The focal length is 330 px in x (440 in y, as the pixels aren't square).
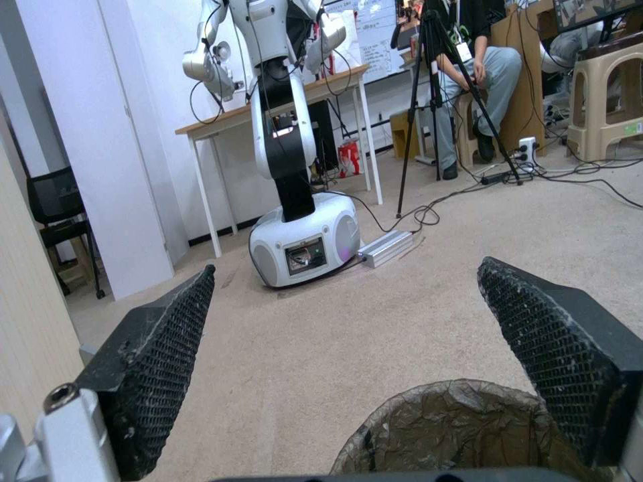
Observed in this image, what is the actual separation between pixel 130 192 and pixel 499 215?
2.03 m

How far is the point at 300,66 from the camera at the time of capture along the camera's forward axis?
1.46m

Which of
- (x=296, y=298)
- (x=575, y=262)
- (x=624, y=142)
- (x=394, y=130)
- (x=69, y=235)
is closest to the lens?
(x=575, y=262)

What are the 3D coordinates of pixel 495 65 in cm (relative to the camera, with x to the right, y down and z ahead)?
(107.7, -83.1, 200.6)

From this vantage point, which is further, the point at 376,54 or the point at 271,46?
the point at 376,54

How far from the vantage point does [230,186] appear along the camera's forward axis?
254.0 centimetres

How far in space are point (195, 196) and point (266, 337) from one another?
1.73 m

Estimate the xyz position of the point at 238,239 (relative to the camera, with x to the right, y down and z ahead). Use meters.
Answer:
(-0.614, -0.028, 2.420)

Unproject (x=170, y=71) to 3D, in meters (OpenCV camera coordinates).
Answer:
(-1.122, -0.970, 2.417)

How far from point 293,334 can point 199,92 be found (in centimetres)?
187.5

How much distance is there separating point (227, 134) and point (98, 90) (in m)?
0.83

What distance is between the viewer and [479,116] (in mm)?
2234

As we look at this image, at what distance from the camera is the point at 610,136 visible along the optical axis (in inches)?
62.57

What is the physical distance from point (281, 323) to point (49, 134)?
3.77m

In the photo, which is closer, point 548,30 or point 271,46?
point 271,46

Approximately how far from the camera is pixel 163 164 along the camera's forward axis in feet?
7.98

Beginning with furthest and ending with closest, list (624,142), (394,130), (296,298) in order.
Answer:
(394,130) > (624,142) > (296,298)

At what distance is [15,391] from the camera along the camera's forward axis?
935 mm

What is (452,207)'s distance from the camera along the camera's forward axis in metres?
1.69

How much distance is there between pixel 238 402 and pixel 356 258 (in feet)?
2.43

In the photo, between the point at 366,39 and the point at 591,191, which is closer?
the point at 591,191

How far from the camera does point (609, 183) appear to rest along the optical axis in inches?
54.17

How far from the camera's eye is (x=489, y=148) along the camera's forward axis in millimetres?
2263
